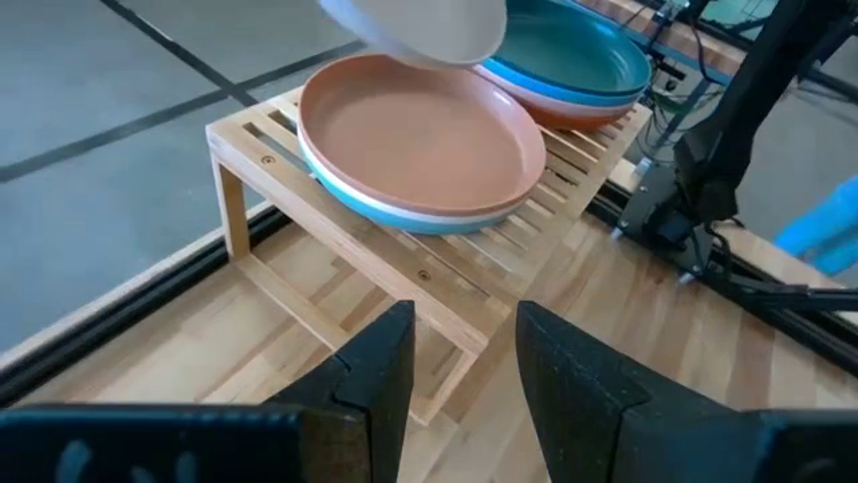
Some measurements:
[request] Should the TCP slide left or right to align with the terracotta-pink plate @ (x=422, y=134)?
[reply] left
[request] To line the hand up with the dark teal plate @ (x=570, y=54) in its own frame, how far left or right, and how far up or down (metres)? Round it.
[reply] right: 0.14 m, up: 0.09 m
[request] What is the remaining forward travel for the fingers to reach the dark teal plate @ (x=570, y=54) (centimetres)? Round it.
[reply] 40 cm
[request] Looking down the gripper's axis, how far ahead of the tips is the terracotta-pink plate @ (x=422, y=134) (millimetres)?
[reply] 254 mm
